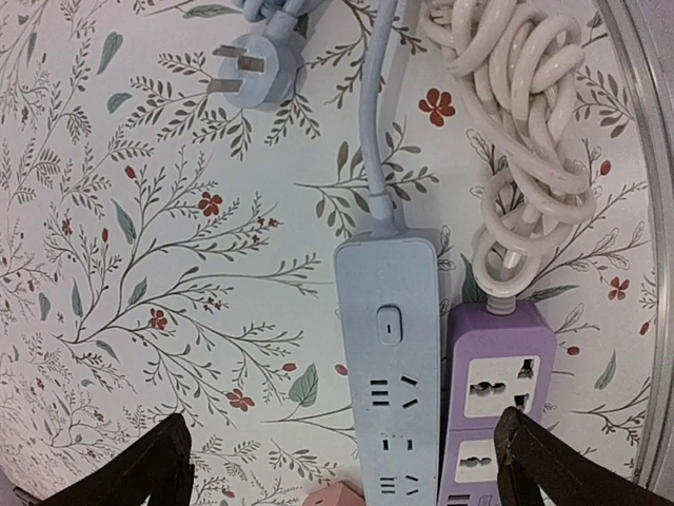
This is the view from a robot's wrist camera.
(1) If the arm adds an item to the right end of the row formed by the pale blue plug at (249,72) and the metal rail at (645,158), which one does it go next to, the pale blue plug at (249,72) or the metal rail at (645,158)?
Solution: The metal rail
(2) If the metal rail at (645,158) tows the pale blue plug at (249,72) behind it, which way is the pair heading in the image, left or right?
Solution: Right
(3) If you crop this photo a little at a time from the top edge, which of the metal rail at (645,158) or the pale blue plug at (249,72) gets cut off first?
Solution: The pale blue plug
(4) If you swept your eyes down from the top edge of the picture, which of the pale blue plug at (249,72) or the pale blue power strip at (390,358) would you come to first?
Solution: The pale blue plug
